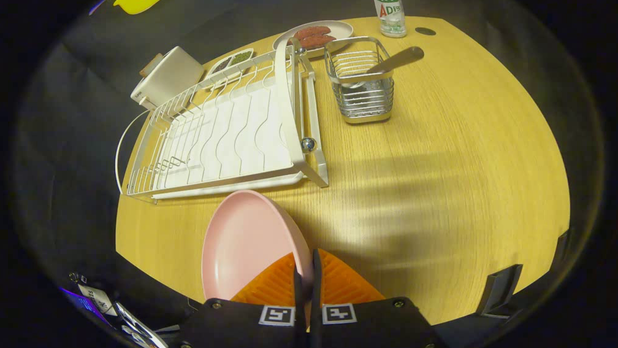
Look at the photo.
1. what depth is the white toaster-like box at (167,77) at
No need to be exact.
Looks like 363 mm.
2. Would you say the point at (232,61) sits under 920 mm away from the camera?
yes
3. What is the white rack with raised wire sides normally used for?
Draining and drying washed dishes.
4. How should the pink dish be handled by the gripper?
It should be gripped gently but securely by its rim and kept steady while it is moved.
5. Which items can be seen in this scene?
A pink dish, a white dish rack, a wire basket holding a utensil, a white appliance resembling a toaster, a plate with reddish items on it, and a container with a printed label are visible on a wooden table.
